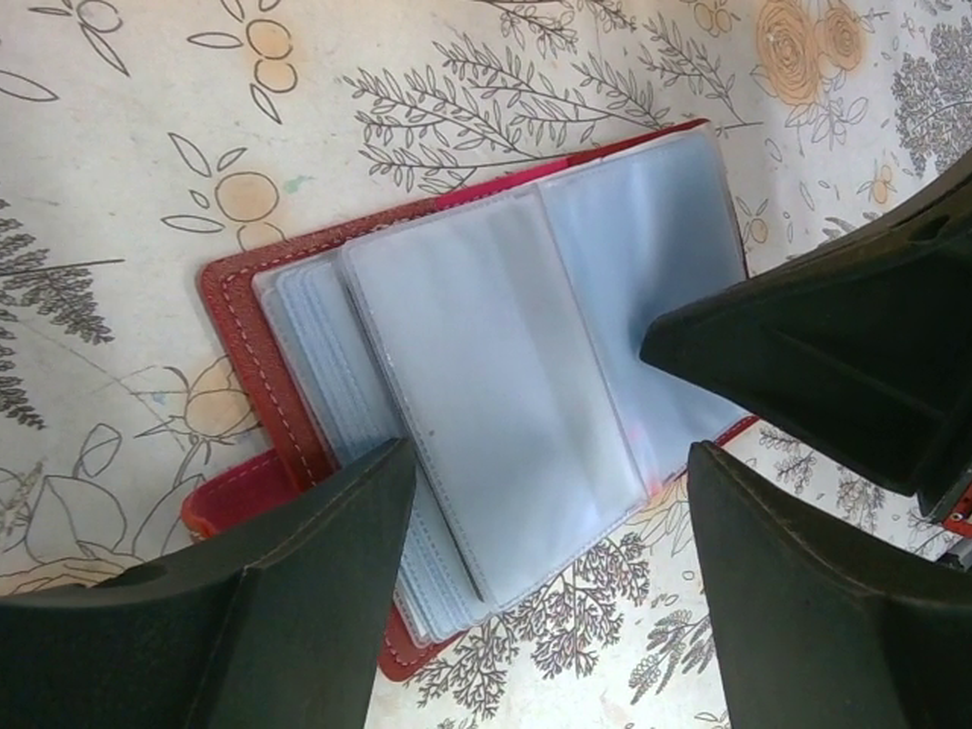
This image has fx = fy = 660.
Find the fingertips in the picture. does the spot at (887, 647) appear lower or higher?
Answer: In the picture, the spot at (887, 647) appears lower than the fingertips.
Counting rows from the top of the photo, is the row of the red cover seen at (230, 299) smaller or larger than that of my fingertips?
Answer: The row number is smaller for the red cover seen at (230, 299).
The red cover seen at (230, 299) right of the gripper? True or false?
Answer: False.
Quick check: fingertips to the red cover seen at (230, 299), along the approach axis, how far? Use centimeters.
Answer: The red cover seen at (230, 299) is 1.7 centimeters ahead.
